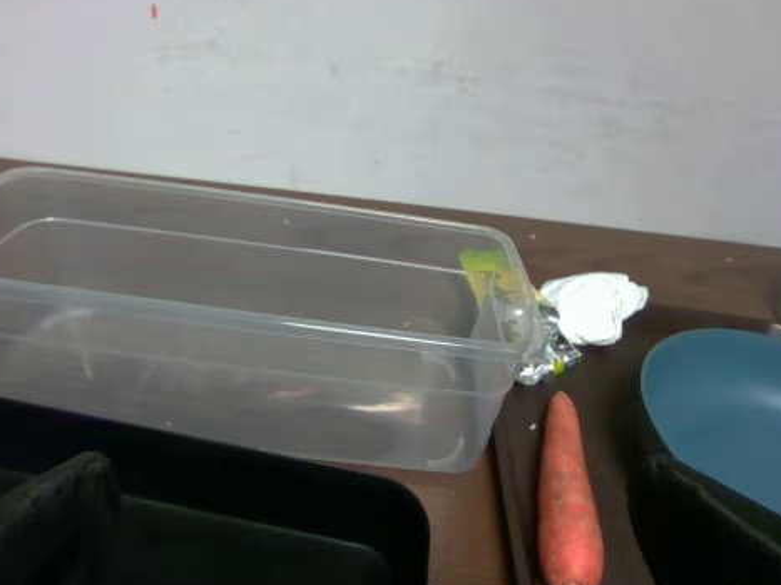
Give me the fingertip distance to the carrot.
approx. 19.3 cm

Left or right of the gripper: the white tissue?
right

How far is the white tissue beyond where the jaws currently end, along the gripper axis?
approx. 32.1 cm

